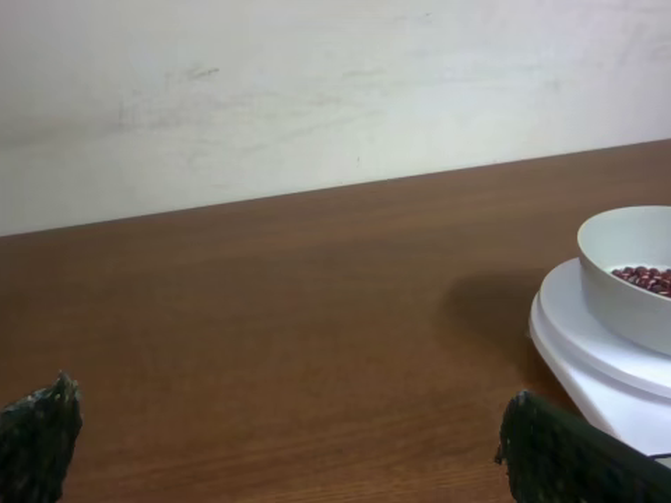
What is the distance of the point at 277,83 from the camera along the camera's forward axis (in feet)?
1.832

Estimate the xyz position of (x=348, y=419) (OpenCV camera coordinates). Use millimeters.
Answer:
(8, 110, 297)

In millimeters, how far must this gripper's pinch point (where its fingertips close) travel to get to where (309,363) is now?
254

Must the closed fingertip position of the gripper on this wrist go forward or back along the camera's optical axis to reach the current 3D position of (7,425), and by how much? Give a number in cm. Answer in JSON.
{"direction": "back", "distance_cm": 2.6}

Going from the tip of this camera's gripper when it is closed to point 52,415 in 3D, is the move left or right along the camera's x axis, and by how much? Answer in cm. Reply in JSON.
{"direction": "left", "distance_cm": 4.4}

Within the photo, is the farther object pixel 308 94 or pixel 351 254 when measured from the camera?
pixel 308 94

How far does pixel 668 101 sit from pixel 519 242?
386 mm

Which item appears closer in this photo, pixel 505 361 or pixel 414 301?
pixel 505 361

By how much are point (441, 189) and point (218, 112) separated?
0.302 metres

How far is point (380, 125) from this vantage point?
60.7 centimetres

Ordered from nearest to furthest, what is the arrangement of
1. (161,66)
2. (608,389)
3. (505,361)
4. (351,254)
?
(608,389), (505,361), (351,254), (161,66)

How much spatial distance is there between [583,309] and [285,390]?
0.209 metres

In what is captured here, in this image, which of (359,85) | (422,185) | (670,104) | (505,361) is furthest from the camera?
(670,104)

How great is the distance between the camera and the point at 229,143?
584 millimetres

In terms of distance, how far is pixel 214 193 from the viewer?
24.14 inches

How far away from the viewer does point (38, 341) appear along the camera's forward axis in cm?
38.4

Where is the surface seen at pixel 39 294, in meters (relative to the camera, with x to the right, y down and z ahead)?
(-0.312, 0.045, 0.452)

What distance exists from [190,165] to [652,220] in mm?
494

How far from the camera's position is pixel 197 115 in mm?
560

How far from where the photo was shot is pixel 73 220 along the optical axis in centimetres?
59.7

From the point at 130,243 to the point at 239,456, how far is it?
348 millimetres

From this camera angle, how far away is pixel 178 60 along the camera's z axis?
0.526 metres

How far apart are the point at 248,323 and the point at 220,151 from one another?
0.286 metres

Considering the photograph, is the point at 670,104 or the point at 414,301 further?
the point at 670,104

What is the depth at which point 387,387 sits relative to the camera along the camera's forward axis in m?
0.319

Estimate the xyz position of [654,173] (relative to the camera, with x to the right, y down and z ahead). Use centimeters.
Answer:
(39.6, -9.7, 59.4)

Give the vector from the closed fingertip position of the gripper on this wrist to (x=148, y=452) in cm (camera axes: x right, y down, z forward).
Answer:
(-11.2, 9.6, 18.8)
